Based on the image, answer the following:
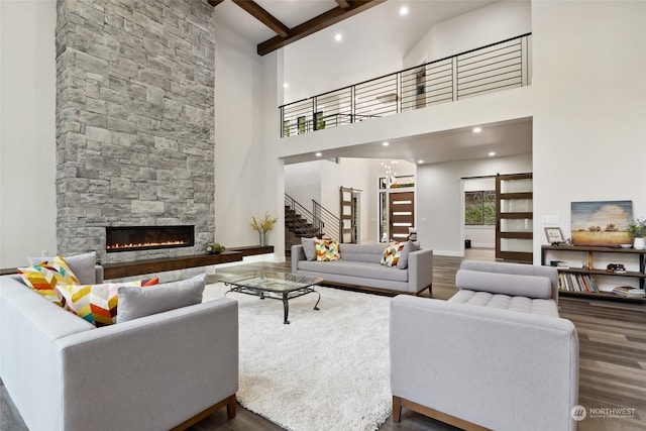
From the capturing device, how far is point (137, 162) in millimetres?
5324

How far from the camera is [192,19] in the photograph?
20.1ft

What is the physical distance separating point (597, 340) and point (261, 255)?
6610mm

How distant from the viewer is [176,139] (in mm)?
5883

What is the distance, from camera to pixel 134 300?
146cm

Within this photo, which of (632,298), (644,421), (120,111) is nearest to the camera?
(644,421)

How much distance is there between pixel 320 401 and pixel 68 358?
1.35 m

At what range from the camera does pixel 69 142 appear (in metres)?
4.55

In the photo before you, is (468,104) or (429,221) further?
(429,221)

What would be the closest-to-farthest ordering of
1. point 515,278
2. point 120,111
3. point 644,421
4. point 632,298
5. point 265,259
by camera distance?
point 644,421 < point 515,278 < point 632,298 < point 120,111 < point 265,259

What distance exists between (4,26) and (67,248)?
328cm

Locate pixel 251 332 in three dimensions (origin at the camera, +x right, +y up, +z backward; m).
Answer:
(-0.71, -1.16, -3.07)

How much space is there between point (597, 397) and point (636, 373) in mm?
618

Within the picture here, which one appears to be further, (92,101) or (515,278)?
(92,101)

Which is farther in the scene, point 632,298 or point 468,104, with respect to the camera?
point 468,104

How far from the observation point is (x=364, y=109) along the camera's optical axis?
11766 millimetres

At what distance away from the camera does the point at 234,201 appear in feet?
25.2

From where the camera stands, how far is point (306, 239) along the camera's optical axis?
5473 mm

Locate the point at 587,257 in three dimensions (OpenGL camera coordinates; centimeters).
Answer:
(388, -62, -454)

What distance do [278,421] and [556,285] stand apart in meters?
2.76

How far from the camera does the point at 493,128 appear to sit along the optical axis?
5.58 meters

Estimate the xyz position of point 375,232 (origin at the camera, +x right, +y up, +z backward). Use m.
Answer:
(2.26, -0.73, -13.23)

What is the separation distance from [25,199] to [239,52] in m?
5.51
